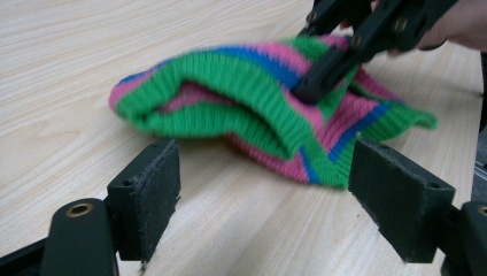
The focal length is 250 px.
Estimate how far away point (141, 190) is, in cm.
6.8
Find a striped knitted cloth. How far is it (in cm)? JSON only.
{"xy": [211, 93], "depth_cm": 14.2}
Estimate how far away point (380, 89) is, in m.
0.218
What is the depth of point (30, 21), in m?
0.231
